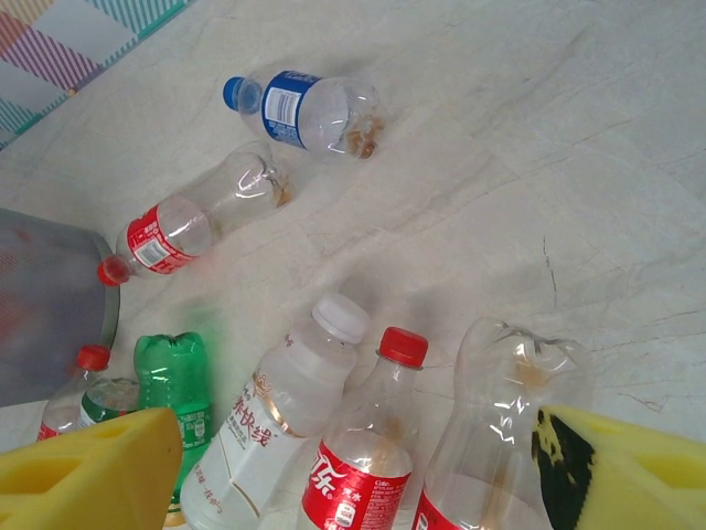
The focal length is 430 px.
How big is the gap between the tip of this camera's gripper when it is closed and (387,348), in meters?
0.184

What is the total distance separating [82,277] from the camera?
18.59 inches

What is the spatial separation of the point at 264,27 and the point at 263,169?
0.188m

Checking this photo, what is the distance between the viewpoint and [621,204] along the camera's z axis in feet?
0.839

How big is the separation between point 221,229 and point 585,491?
14.36 inches

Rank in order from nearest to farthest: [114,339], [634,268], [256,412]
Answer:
[634,268] < [256,412] < [114,339]

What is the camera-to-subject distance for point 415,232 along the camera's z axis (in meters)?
0.322

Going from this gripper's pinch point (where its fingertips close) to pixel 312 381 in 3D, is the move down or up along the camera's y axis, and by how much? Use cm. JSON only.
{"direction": "down", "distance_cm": 4.1}

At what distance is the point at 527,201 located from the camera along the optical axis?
28.4 cm

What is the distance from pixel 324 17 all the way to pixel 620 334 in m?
0.353

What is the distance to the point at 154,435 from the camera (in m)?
0.083

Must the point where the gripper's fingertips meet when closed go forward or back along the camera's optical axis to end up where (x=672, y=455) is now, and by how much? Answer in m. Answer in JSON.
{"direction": "back", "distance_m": 0.024}

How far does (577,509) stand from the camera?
0.076 m

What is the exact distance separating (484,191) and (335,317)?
13.4cm

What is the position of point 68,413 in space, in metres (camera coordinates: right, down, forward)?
(-0.278, 0.146, 0.428)

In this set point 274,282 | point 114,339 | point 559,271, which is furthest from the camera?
point 114,339

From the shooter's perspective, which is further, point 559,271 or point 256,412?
point 256,412

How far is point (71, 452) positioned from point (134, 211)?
49.4cm

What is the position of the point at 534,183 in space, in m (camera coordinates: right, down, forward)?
(0.122, -0.054, 0.283)

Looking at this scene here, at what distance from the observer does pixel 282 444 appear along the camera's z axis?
293 millimetres

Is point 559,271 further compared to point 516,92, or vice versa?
point 516,92

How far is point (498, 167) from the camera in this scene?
0.974 feet

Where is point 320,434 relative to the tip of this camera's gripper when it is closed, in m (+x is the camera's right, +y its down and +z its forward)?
(-0.023, 0.097, 0.247)

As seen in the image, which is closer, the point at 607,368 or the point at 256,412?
the point at 607,368

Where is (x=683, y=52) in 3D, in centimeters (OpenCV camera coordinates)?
(19.5, -12.4, 25.0)

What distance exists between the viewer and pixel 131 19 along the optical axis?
0.551m

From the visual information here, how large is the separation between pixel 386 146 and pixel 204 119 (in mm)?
230
